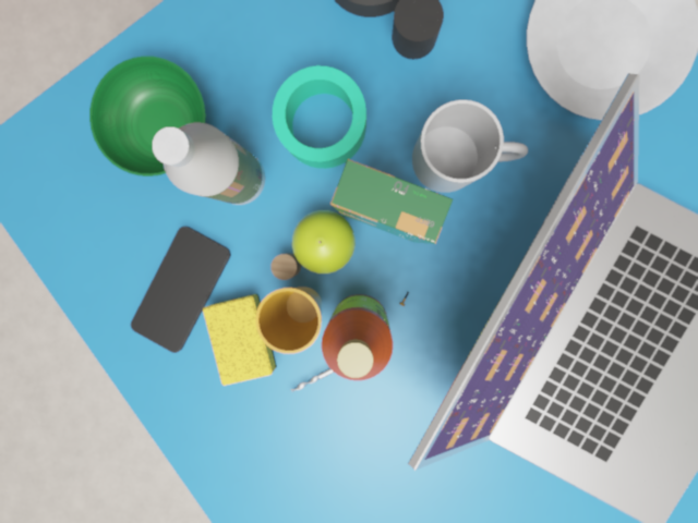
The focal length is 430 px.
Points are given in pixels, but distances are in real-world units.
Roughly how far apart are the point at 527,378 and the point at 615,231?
0.202m

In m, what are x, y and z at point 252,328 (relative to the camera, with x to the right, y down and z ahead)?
(-0.115, 0.080, 0.515)

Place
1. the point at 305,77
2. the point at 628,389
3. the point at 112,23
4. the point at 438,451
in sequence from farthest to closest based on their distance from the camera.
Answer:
the point at 112,23 → the point at 628,389 → the point at 305,77 → the point at 438,451

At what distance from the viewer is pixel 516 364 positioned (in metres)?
0.452

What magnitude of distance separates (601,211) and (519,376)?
199 mm

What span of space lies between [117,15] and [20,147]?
118.8cm

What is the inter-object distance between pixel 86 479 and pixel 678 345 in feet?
5.944

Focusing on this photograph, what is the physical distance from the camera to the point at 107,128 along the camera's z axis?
0.516 m

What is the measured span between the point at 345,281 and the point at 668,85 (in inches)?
16.96

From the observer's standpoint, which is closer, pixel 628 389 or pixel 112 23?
pixel 628 389

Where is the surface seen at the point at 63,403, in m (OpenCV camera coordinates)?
(-1.010, 0.504, 1.531)

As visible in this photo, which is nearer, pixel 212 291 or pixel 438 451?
pixel 438 451

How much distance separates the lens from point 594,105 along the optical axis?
1.631 ft

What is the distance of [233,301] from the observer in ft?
1.689

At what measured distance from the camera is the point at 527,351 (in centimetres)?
46.3

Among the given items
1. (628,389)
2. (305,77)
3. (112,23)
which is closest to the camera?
(305,77)

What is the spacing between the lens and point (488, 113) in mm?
428

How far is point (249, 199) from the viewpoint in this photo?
0.521 m

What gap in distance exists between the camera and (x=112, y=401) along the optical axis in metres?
1.522

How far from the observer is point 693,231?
0.502 metres

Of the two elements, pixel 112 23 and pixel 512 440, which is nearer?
pixel 512 440

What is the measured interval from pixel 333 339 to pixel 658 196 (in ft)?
1.357

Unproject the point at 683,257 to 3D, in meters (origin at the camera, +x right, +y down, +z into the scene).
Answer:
(0.389, -0.004, 0.503)
